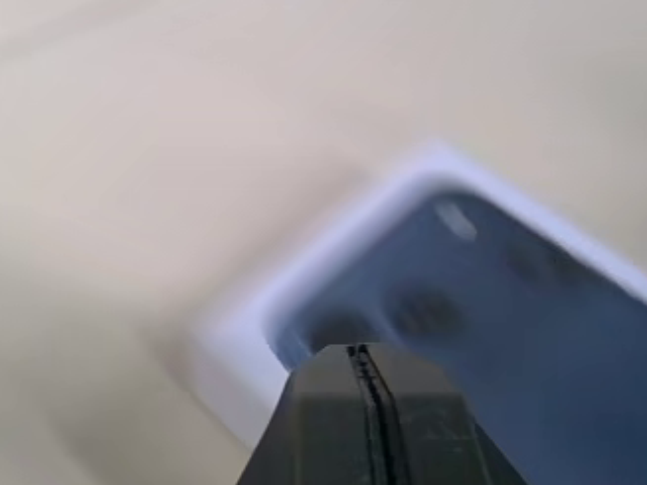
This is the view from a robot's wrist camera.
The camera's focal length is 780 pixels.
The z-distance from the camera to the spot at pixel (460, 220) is 6.6 inches.
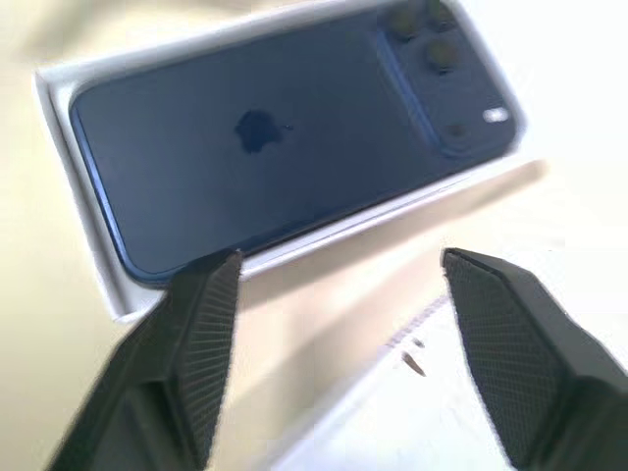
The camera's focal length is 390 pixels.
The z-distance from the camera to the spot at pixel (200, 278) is 3.0 inches.
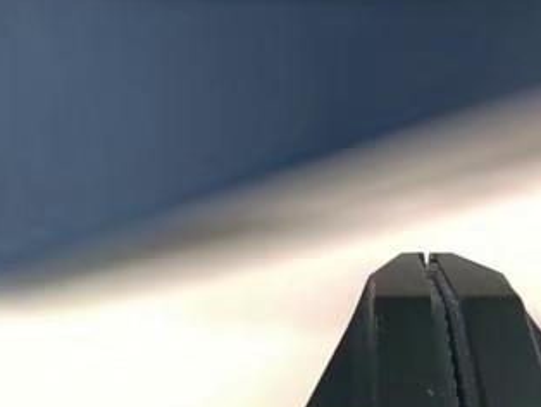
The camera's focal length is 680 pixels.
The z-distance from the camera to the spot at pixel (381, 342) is 2.7 inches.
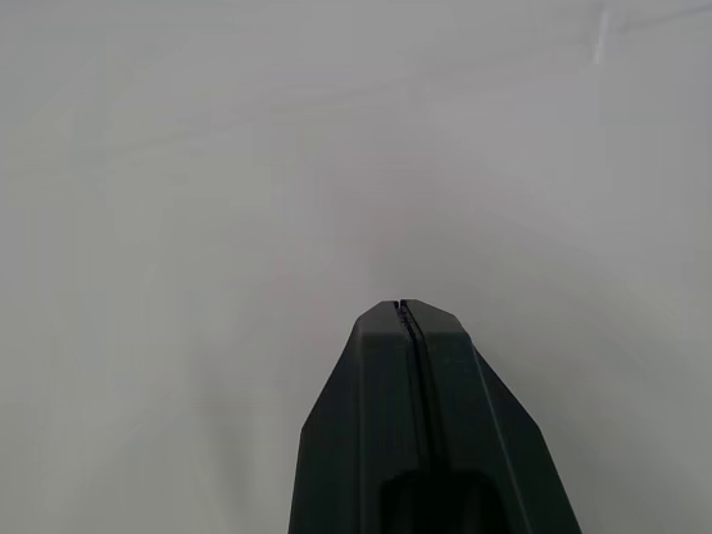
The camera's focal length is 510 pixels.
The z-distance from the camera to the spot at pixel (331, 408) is 2.6 inches.
